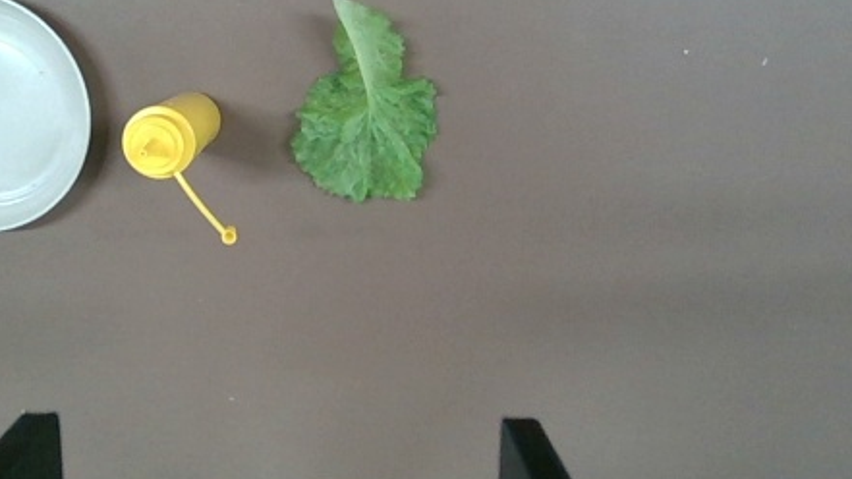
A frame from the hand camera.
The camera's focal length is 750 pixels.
- To move the view from the yellow squeeze bottle at pixel (167,136) over to the leaf at pixel (364,136), should the frame pan left or right?
- right
- For a person facing the camera, which one is on their right, the yellow squeeze bottle at pixel (167,136) or the leaf at pixel (364,136)?
- the yellow squeeze bottle
